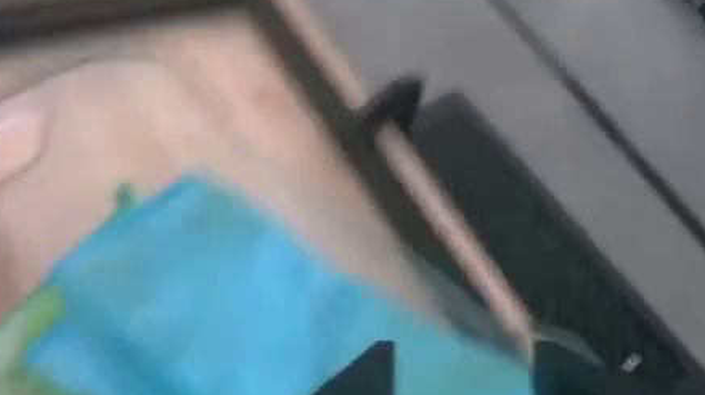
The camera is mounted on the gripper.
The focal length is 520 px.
Operator: Would moving the gripper 100mm in its pointing direction leave it still before the blue towel near (x=214, y=323)?
Robot: no
Operator: distance left right from fingers to the blue towel near (x=214, y=323)? Roughly is fine.
Robot: left 84mm
